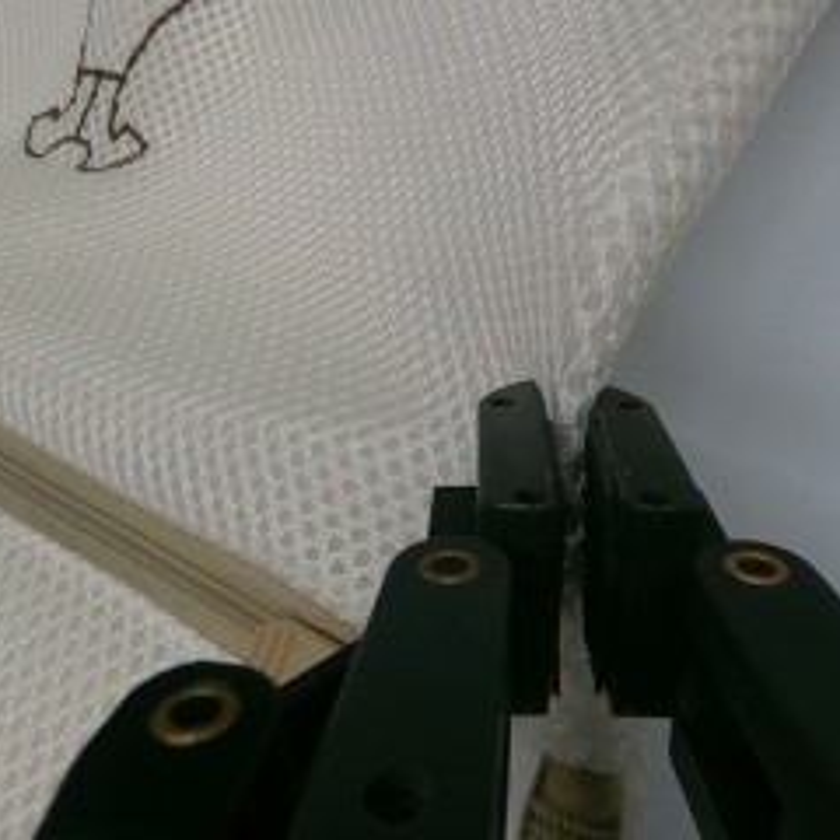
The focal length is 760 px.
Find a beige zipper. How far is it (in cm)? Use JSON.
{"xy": [208, 586], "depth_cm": 12.7}
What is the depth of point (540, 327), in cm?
13.7
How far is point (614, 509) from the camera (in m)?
0.080
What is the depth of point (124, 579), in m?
0.137
